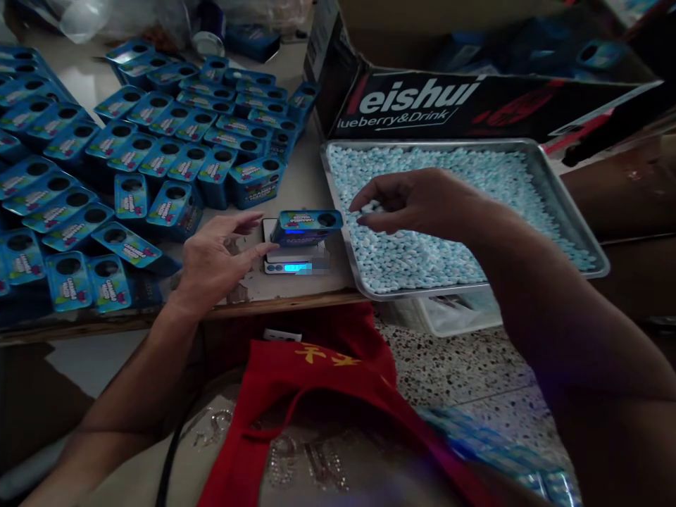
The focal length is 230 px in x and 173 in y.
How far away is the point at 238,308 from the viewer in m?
0.302

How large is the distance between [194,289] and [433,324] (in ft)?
3.176

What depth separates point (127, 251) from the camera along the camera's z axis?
202 millimetres

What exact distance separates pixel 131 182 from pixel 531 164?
786 millimetres

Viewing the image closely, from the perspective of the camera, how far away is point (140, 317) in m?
0.251

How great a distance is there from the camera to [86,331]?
216mm

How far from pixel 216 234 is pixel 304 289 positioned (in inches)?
7.74

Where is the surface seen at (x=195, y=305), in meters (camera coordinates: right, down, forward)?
(-0.140, 0.069, 0.195)

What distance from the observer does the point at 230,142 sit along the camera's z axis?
293 mm

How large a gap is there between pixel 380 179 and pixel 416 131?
34.1cm

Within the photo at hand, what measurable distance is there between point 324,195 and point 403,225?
0.839ft

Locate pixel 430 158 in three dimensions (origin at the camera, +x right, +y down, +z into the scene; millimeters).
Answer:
(180, -260, 540)

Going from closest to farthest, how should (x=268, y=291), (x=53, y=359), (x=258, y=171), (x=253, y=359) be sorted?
(x=253, y=359) → (x=258, y=171) → (x=268, y=291) → (x=53, y=359)

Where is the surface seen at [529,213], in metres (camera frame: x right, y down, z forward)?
(0.380, -0.108, 0.598)

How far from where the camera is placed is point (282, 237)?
0.306 metres

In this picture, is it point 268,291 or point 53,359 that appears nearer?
point 268,291

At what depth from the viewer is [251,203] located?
353mm

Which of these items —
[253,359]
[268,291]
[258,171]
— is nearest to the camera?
[253,359]

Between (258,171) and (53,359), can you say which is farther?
(53,359)

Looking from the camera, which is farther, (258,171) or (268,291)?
(268,291)

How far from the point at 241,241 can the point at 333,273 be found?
6.57 inches

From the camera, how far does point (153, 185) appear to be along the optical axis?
0.246 meters

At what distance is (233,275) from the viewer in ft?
0.703
